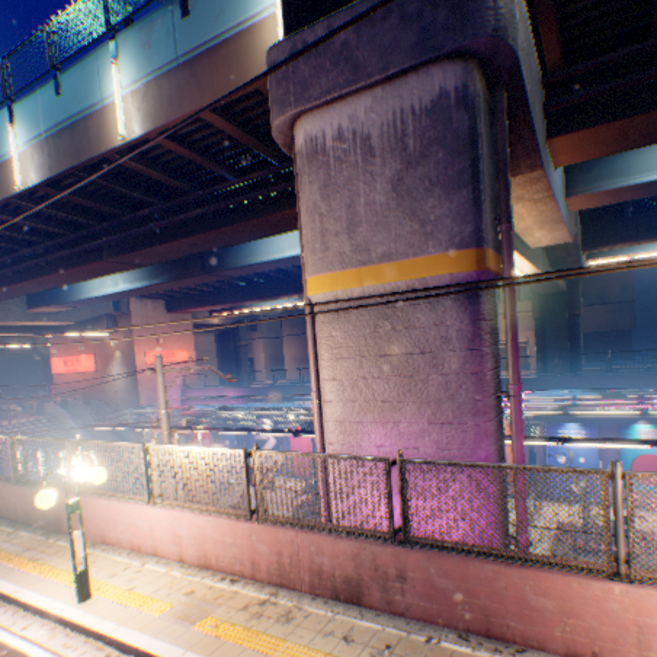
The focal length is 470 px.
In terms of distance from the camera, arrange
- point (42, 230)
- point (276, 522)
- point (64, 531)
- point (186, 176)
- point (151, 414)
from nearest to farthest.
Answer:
point (276, 522), point (64, 531), point (186, 176), point (42, 230), point (151, 414)

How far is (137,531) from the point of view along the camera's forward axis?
28.9ft

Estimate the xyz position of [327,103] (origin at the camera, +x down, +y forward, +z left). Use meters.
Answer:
(-3.77, 8.41, 0.01)

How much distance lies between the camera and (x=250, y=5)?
10.2 meters

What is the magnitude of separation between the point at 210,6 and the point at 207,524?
419 inches

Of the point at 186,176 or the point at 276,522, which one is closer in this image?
the point at 276,522

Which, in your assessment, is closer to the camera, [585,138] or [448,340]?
[448,340]

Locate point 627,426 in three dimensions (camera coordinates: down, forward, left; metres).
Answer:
(5.24, 24.04, -15.66)

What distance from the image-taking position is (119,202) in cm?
1674

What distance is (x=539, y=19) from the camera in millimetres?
8842

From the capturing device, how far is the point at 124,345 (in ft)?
126

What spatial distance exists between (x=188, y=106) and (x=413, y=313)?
7455 millimetres

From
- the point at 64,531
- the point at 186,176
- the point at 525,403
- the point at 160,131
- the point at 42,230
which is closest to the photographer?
the point at 64,531

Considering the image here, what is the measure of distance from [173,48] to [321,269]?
6872 millimetres

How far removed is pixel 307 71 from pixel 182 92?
13.6 feet

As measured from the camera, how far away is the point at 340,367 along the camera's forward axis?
835 centimetres

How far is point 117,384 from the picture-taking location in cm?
3899

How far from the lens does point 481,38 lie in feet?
23.3

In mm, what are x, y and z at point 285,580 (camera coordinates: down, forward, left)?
(4017, 6976, 679)

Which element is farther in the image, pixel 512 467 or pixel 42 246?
pixel 42 246

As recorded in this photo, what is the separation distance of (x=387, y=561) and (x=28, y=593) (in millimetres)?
6257

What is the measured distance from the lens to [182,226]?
1619cm

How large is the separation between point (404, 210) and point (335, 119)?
2086 millimetres
